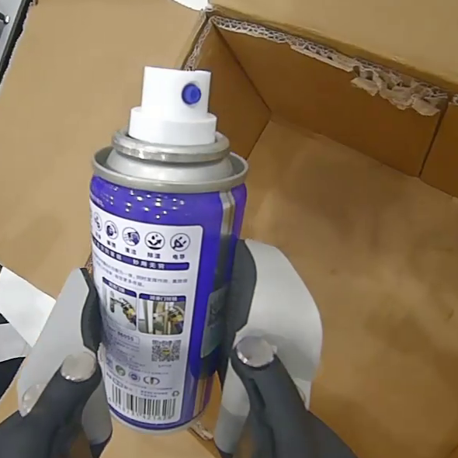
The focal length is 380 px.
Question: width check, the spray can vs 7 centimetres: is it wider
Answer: nope

